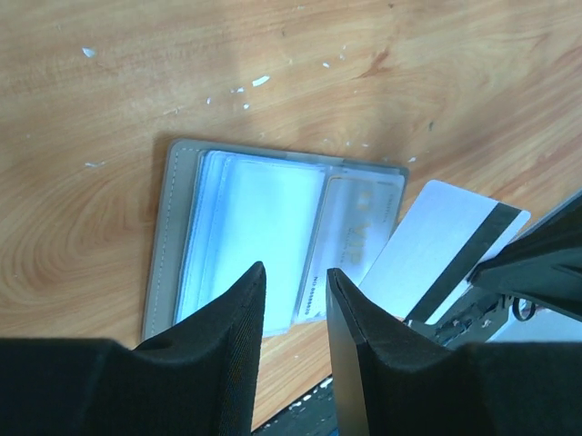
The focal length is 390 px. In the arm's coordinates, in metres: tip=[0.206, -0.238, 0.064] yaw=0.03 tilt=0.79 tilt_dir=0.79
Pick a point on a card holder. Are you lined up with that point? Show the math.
Card holder: pixel (289, 209)
Going straight down, the gripper lands at: (239, 233)
Offset right in the image: about 0.028 m
Offset up in the image: about 0.007 m
Image right, in the arm's axes = (cos(yaw), sin(yaw)) = (cos(0.03), sin(0.03)) = (1.000, 0.030)
Image up, in the arm's axes = (-sin(yaw), cos(yaw)) = (-0.030, 1.000)
Move = offset right * image right + offset up * image up = 0.028 * (1.000, 0.030) + 0.007 * (-0.030, 1.000) = (0.028, 0.008) m
Goal = tip + move = (0.206, -0.238) + (0.028, 0.008) = (0.234, -0.230) m
Distance to move = sqrt(0.028^2 + 0.008^2) = 0.029 m
Lined up (within 0.02 m)? 0.029 >= 0.02, so no
